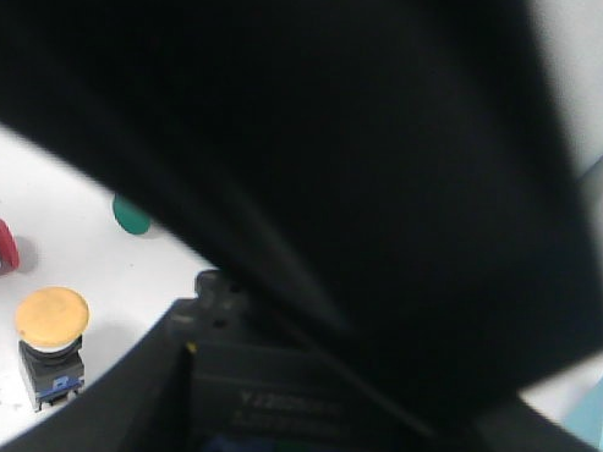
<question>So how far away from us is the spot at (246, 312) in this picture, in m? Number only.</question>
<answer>0.098</answer>
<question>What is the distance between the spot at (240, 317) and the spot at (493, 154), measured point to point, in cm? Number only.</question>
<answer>5.1</answer>
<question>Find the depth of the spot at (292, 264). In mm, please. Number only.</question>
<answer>63</answer>
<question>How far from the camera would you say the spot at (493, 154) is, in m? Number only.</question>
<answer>0.061</answer>
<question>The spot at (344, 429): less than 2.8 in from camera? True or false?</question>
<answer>false</answer>
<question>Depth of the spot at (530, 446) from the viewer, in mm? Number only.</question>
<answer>70</answer>
